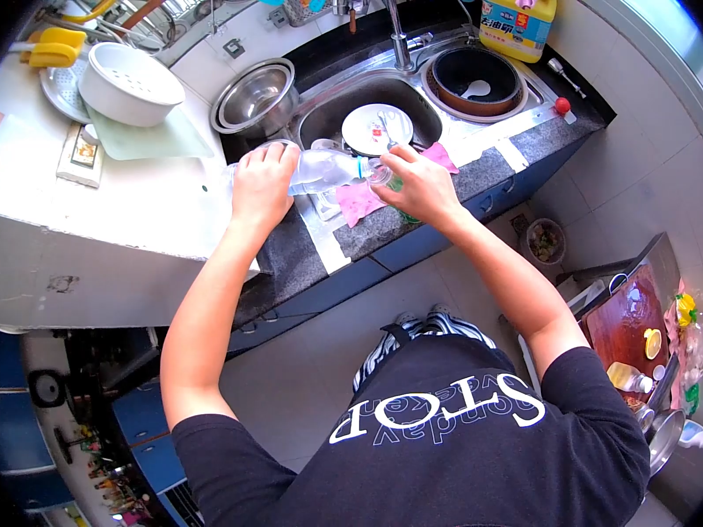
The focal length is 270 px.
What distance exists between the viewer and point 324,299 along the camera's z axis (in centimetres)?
128.3

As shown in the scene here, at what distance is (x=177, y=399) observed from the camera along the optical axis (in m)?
0.212

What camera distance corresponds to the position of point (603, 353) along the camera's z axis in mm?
371

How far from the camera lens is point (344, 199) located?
591 millimetres

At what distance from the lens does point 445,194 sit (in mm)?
323

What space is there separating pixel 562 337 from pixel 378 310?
1.048 m

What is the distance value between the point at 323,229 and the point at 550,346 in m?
0.498

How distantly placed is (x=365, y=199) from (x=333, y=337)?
74.9 centimetres

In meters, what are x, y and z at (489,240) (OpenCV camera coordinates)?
(0.173, -0.030, 0.308)

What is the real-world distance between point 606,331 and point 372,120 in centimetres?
81.9

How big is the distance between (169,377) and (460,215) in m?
0.395

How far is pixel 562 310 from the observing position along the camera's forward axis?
0.840 ft

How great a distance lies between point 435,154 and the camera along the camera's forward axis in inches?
21.73

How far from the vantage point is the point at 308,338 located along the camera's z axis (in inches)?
46.02

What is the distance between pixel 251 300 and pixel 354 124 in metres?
0.553

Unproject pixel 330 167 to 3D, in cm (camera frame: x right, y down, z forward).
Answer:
(-2.8, -12.8, 34.4)

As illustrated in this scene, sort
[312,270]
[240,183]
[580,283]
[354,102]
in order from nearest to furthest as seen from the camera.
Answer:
[240,183] → [312,270] → [354,102] → [580,283]

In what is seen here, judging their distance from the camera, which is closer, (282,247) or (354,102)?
(282,247)

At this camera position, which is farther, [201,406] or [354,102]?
[354,102]

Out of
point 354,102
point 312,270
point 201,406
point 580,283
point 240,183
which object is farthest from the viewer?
point 580,283

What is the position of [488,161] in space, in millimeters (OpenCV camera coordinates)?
(308, -234, 528)

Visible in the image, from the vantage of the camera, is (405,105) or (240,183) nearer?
(240,183)

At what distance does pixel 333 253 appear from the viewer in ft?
1.938
